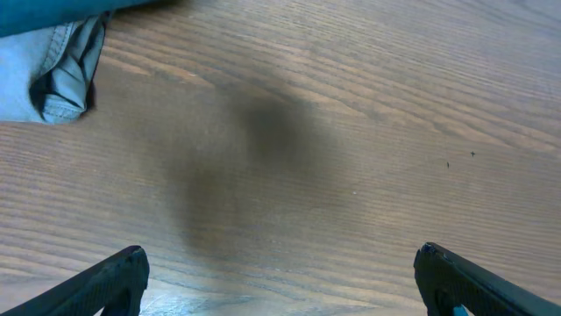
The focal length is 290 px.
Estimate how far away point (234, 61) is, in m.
0.292
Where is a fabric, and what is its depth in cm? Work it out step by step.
Pixel: (49, 55)
Opposite edges: (54, 26), (54, 123)
Size in pixels = 123 - 26 = 97 px
True size ~ 7.3 cm
Depth = focal length * true size / size in pixels = 290 * 7.3 / 97 = 21.8 cm
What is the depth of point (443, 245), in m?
0.276
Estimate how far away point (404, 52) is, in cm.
34.2
